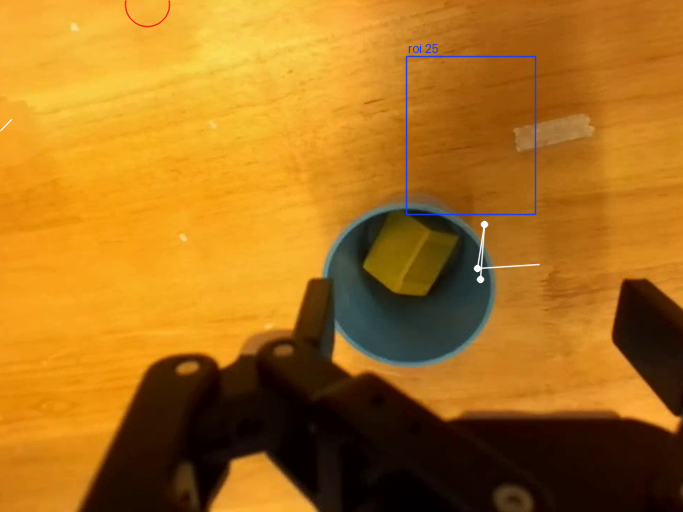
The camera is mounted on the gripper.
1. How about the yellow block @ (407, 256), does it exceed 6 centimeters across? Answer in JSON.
{"answer": false}
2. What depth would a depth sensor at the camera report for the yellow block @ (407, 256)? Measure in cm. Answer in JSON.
{"answer_cm": 28.5}
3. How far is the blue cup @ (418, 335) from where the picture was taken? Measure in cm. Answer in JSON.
{"answer_cm": 27.0}
